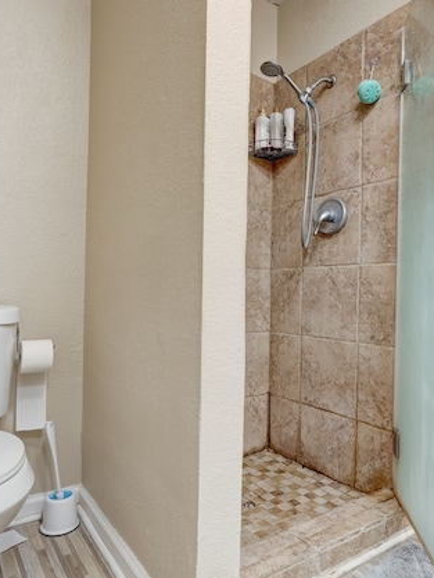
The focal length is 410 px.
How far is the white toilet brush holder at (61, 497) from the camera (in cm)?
136.1
